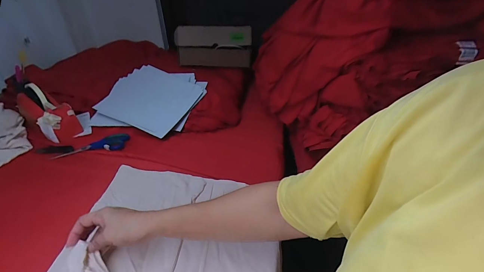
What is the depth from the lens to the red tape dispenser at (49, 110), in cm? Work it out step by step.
Edges: (23, 83), (80, 133)
Real size across the view ~ 21.2 cm
Size in pixels = sqrt((80 - 23)**2 + (133 - 83)**2) = 76 px
Focal length ~ 260 px
Distance from the camera = focal length * real size / size in pixels = 260 * 21.2 / 76 = 72.5 cm
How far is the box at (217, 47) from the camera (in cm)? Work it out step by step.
Edges: (174, 42), (251, 42)
Real size across the view ~ 28.8 cm
Size in pixels = 251 - 174 = 77 px
Distance from the camera = focal length * real size / size in pixels = 260 * 28.8 / 77 = 97.2 cm
